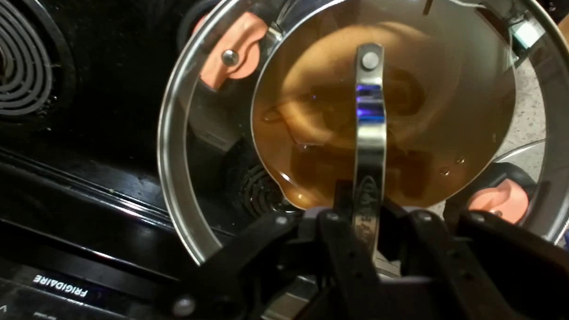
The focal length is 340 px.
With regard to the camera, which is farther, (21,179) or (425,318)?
(21,179)

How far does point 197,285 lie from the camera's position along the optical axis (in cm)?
9.0

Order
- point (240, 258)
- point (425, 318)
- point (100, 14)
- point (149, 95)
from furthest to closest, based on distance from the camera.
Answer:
point (149, 95) > point (100, 14) > point (240, 258) > point (425, 318)

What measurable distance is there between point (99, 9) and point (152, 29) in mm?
61

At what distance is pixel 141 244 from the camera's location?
0.547 meters

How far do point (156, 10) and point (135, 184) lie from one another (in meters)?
0.276

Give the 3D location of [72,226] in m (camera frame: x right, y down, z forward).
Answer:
(-0.327, 0.102, 0.533)

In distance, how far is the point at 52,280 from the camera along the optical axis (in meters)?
0.457

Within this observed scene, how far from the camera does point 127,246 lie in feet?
1.764

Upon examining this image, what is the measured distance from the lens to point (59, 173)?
1.790ft

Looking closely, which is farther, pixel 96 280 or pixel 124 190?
pixel 124 190

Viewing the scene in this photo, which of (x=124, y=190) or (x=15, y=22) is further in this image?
(x=124, y=190)

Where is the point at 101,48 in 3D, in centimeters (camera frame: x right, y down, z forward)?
(-22.5, -13.7, 42.7)

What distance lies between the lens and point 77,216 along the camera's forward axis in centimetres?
54.5

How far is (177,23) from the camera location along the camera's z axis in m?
0.402

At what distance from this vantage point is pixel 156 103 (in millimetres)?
465

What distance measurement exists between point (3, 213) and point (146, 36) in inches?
13.29

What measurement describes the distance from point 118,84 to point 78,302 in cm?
29.0

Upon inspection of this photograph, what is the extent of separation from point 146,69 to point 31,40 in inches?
5.34

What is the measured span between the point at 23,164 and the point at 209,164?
29.0 cm

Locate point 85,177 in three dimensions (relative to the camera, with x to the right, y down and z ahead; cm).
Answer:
(-31.7, 2.7, 55.1)

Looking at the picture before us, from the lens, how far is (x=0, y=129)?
1.661ft

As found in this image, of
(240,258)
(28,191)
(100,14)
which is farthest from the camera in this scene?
(28,191)
